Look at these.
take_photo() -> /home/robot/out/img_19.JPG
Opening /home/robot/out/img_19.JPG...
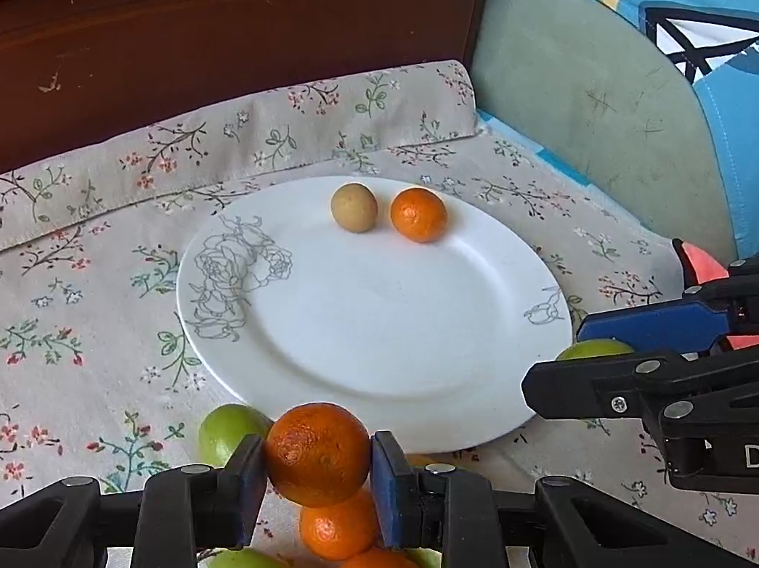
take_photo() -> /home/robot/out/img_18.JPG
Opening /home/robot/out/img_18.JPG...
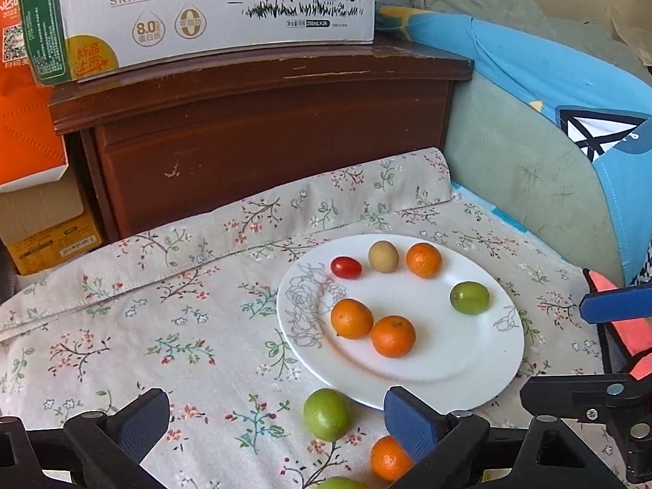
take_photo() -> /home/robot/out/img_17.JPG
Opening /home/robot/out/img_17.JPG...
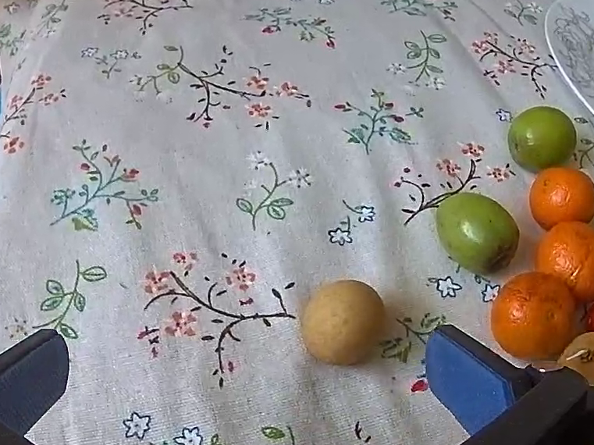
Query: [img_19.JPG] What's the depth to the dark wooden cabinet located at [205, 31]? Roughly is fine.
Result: 320 millimetres
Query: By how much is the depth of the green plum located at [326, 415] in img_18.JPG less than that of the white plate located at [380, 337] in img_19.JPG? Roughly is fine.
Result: 39 millimetres
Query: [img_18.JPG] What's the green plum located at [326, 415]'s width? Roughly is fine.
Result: 31 millimetres
